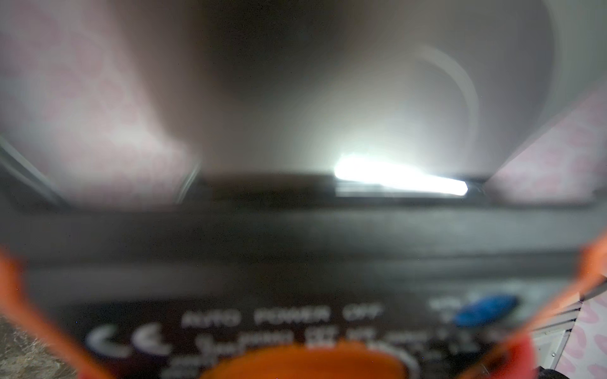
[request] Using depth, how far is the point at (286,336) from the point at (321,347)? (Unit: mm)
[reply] 13 mm
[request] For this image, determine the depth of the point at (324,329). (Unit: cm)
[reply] 6.3 cm
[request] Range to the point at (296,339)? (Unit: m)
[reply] 0.063 m
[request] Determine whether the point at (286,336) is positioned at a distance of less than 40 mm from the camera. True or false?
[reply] false
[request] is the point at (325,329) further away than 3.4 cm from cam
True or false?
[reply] true
